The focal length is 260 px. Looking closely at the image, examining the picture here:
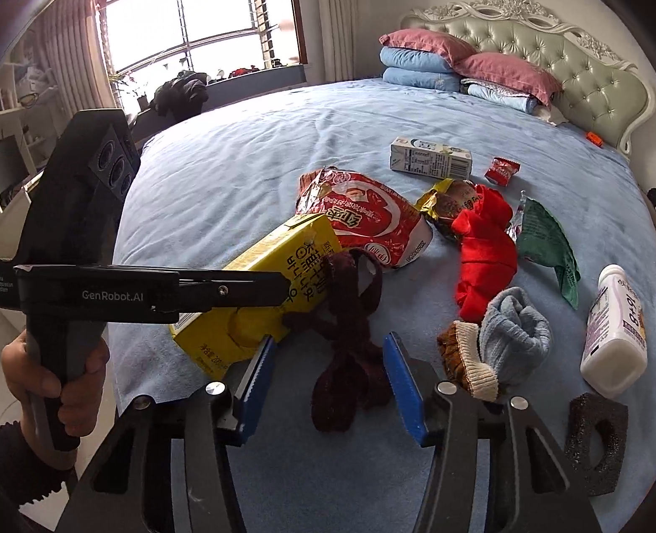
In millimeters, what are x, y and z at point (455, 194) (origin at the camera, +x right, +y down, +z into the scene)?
(123, -70, 222)

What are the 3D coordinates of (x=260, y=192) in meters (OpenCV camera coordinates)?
(-0.087, -0.095, 0.315)

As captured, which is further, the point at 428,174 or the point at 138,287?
the point at 428,174

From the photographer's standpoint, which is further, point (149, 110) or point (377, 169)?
point (149, 110)

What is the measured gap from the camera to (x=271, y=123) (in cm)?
61.9

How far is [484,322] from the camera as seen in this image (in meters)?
0.120

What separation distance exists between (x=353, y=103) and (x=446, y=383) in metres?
0.882

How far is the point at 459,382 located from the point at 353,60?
2.449 m

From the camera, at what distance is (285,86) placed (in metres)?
1.696

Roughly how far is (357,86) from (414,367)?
152.6 cm

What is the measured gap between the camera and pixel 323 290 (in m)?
0.161

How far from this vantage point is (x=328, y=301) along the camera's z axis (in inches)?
5.86

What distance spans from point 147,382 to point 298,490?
5.21 inches

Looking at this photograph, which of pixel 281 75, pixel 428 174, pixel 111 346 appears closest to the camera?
pixel 111 346

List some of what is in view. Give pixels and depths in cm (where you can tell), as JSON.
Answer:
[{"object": "dark maroon sock", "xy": [350, 328], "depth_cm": 13.8}, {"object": "white plastic bottle", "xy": [614, 328]}]

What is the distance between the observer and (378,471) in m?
0.096

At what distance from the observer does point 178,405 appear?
0.066 metres

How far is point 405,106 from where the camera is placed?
0.678 metres
